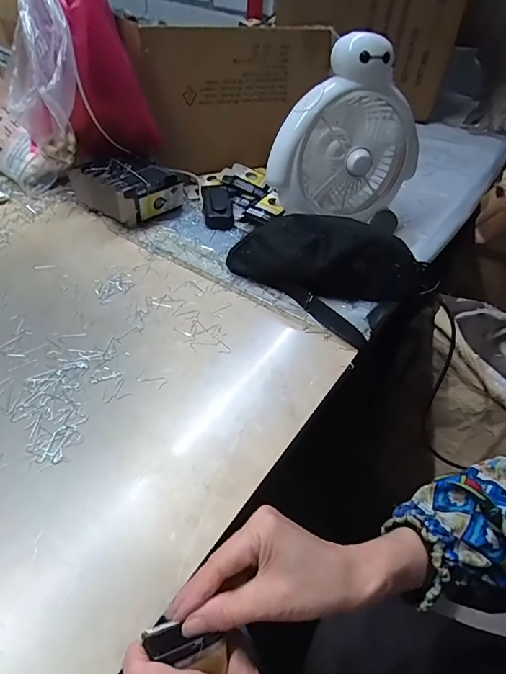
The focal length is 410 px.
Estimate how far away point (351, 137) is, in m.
0.61
